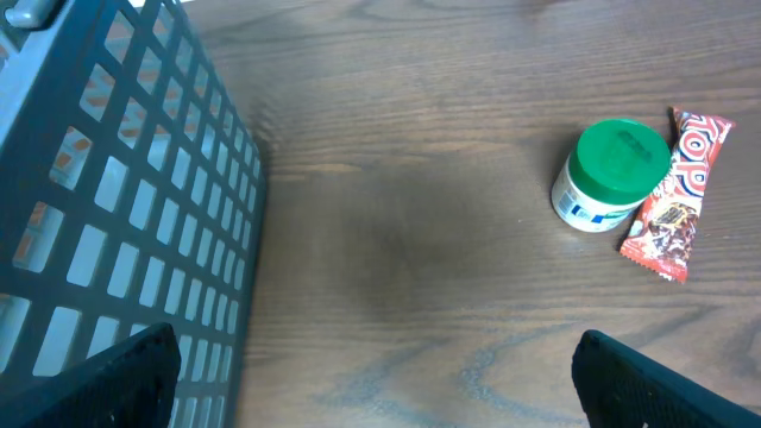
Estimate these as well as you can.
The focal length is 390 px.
- Would the gripper still be short of the jar after advancing 10 centimetres in the direction it points?
[A] Yes [B] No
- [A] Yes
- Does aligning the hand with the jar involve moving right?
[A] Yes [B] No
- [A] Yes
